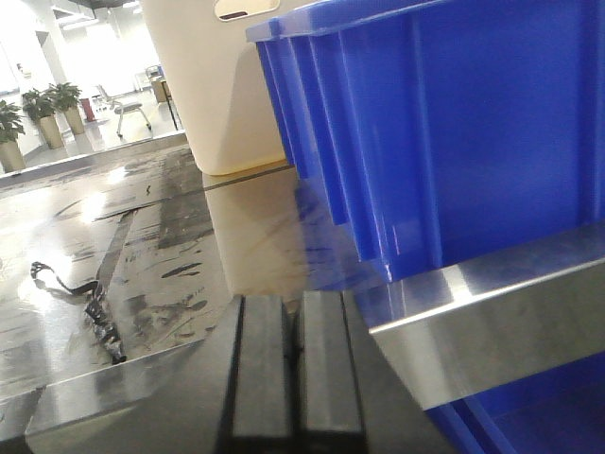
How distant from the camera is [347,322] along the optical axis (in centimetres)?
10.0

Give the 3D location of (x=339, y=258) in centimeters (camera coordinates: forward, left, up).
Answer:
(34.6, -3.7, -3.8)

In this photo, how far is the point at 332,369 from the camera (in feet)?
0.278

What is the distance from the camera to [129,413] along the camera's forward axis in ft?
0.245

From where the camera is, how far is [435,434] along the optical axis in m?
0.071

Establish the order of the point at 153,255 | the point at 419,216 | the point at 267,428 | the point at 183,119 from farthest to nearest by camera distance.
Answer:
the point at 183,119 > the point at 153,255 > the point at 419,216 > the point at 267,428

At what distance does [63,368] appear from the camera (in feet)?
0.942

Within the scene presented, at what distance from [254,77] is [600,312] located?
1.450ft

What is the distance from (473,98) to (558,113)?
0.052 m

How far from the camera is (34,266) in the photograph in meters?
0.465

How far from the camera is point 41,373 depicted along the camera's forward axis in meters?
0.286

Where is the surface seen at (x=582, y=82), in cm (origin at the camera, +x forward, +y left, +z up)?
(25.5, -15.8, 6.7)

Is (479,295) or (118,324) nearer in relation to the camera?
(479,295)

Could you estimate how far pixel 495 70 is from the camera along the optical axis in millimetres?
244

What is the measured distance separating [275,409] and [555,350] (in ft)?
0.767

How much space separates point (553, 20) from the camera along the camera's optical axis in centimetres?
24.1

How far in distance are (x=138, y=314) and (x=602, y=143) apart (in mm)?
313

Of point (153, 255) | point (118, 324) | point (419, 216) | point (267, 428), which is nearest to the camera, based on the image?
point (267, 428)

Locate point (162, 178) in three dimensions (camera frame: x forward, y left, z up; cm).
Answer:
(68.4, 18.6, 4.2)

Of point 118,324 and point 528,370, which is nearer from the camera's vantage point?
point 528,370

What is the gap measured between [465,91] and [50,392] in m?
0.263

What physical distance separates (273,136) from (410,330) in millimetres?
410
